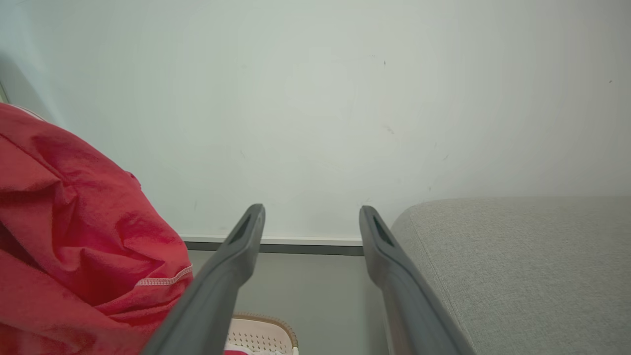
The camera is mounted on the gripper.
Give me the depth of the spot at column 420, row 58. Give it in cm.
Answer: 56.9 centimetres
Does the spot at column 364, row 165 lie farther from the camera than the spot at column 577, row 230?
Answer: yes
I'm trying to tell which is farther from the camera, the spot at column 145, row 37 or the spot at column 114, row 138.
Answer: the spot at column 114, row 138
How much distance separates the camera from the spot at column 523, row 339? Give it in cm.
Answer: 21.3 centimetres
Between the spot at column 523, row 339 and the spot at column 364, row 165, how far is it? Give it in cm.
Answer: 54.0 centimetres
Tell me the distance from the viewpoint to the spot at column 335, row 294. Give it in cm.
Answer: 70.1 centimetres
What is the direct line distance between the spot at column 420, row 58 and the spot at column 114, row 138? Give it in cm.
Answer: 93.2 centimetres
